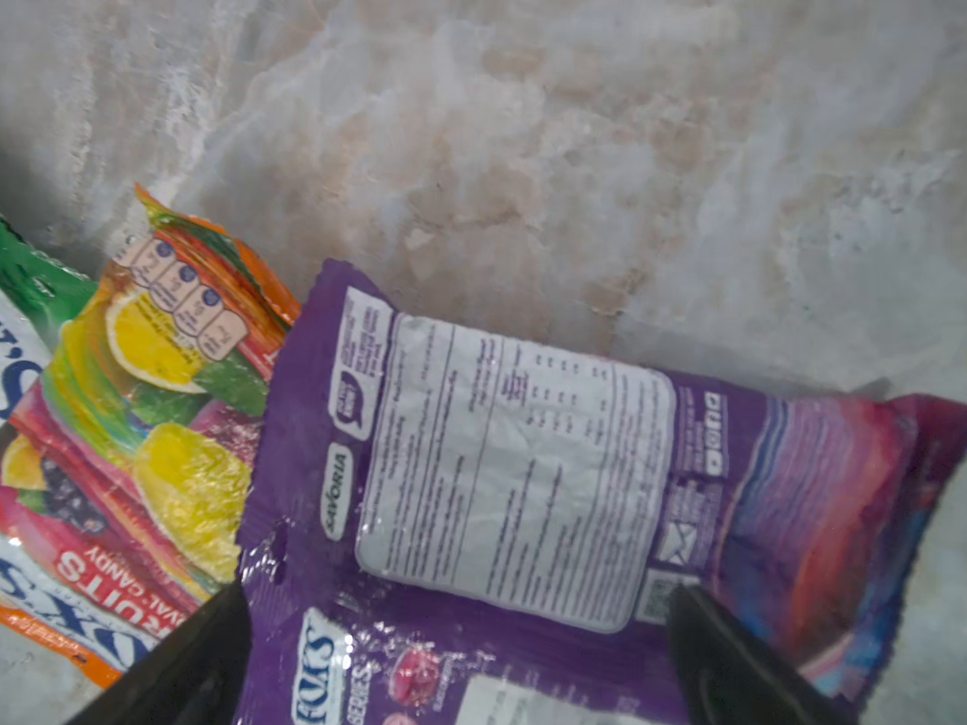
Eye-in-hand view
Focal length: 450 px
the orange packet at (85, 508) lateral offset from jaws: left 0.102 meters
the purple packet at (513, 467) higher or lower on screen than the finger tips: higher
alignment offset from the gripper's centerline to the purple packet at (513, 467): right 0.012 meters, up 0.027 meters
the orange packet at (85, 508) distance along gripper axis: 0.032 meters
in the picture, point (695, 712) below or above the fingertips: below
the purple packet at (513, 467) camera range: 0.092 meters
